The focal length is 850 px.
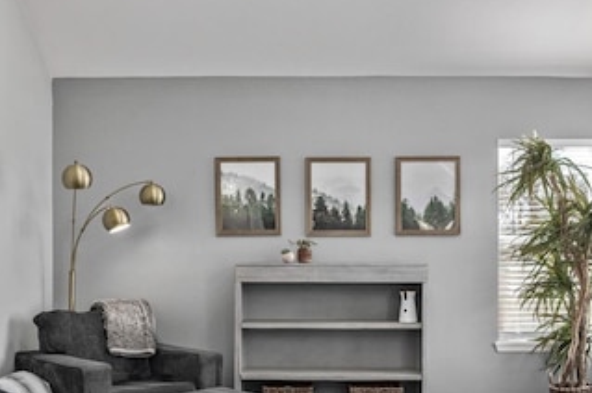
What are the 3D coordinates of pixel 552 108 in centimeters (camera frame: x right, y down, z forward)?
(182, -62, 609)

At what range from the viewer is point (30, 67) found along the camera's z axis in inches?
221

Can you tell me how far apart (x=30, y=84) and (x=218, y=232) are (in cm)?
158

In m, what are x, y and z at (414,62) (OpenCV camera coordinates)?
(0.82, -0.92, 5.97)

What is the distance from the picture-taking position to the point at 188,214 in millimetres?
6082

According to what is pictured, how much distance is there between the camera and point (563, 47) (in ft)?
19.0

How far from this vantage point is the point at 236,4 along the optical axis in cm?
550

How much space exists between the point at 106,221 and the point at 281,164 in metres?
1.38

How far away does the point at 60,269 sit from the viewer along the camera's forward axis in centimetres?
605

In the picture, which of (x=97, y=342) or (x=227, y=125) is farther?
(x=227, y=125)

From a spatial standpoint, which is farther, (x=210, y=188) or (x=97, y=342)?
(x=210, y=188)

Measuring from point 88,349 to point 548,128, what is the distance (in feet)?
11.4

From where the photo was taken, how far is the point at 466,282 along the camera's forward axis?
19.6 feet

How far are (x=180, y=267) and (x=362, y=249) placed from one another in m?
1.30

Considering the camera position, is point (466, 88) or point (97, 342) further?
point (466, 88)

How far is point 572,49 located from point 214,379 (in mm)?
3220

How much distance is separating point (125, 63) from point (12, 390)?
2723 mm

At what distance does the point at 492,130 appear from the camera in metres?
6.08

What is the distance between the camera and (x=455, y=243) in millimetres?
6004

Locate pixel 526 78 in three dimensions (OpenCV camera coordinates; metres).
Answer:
(1.63, -0.83, 6.11)

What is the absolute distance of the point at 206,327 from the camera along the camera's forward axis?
19.8 feet
